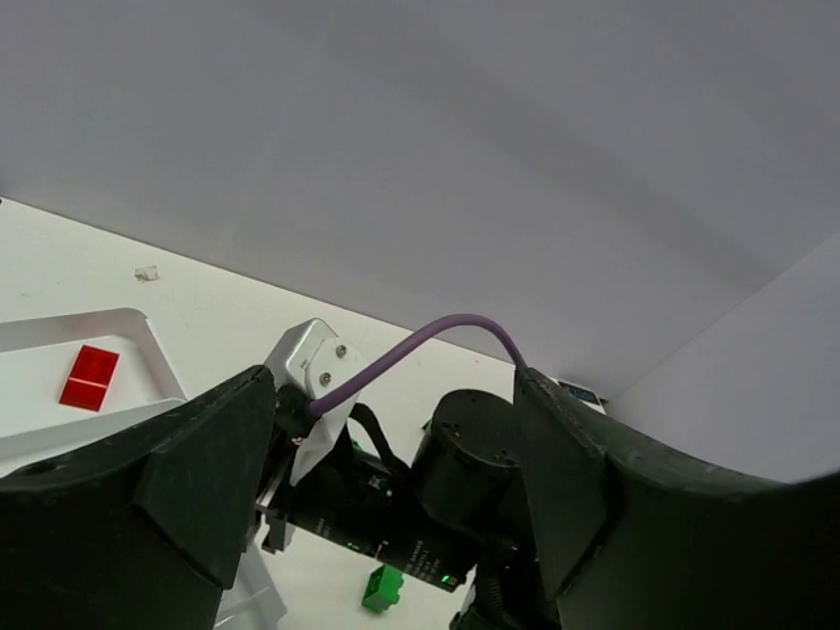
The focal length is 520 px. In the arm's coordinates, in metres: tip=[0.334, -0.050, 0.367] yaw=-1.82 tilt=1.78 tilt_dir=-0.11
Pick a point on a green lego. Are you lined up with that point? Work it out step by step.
Green lego: at (386, 580)
Where the gripper would land, going straight down: below the image
Offset right in the image ≈ 0.186 m
Offset up in the image ≈ 0.127 m
Image right, in the arm's axes = (cos(yaw), sin(yaw)) = (cos(-1.82), sin(-1.82)) = (-0.247, -0.969)
Image up, in the arm's axes = (-sin(yaw), cos(yaw)) = (0.969, -0.247)
Move = offset right × image right + offset up × image up = 0.186 × (-0.247, -0.969) + 0.127 × (0.969, -0.247) = (0.077, -0.212) m
New position = tip + move = (0.334, -0.050) + (0.077, -0.212) = (0.411, -0.262) m
Length of the move = √(0.077² + (-0.212)²) = 0.226 m
Lined up (within 0.02 m)? 0.226 ≥ 0.02, so no
